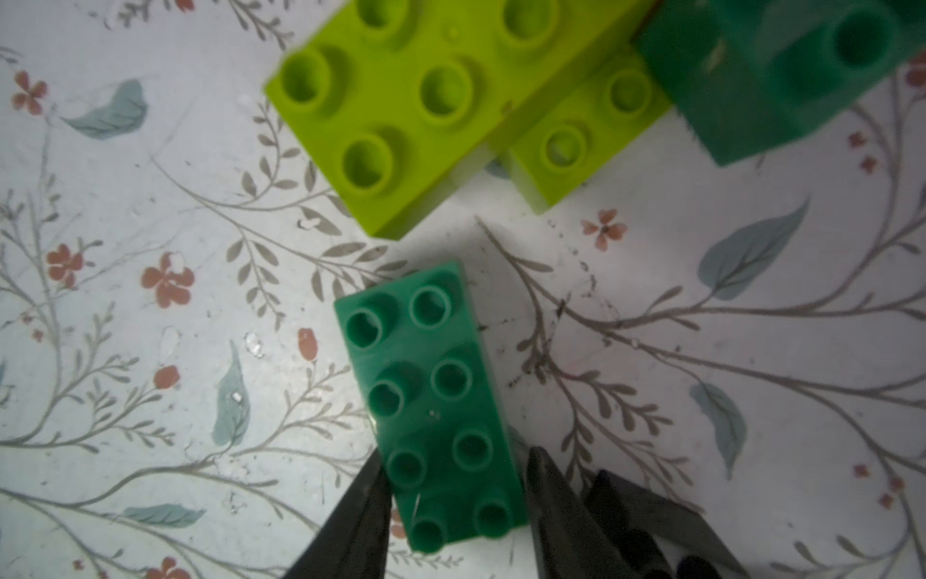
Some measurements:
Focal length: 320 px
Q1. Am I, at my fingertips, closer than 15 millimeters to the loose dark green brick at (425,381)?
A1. No

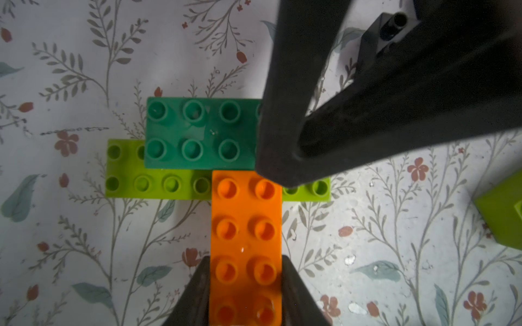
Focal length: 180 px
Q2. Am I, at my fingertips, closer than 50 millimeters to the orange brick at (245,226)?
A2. Yes

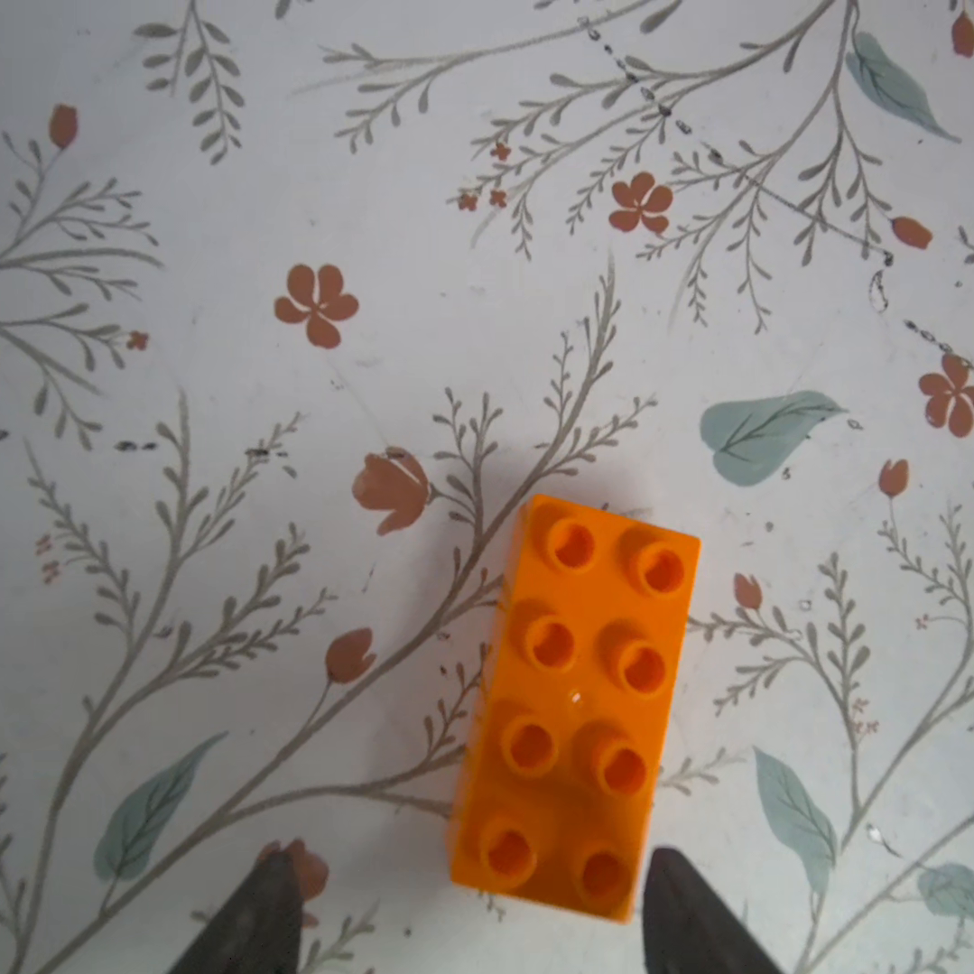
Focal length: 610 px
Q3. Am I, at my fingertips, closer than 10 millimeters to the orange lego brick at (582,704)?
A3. No

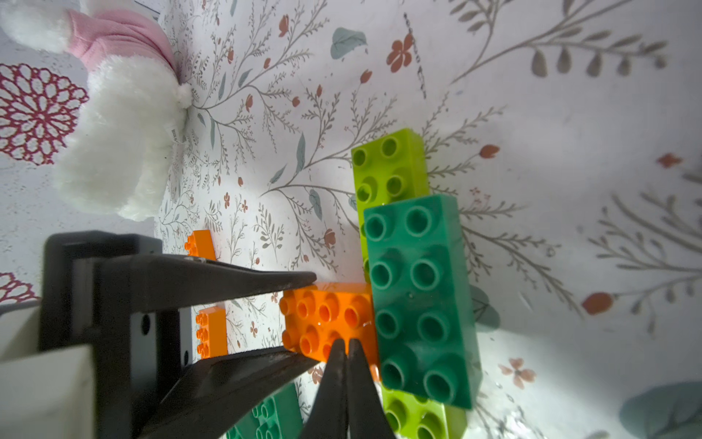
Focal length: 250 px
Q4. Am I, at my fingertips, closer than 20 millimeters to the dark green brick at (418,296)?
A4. No

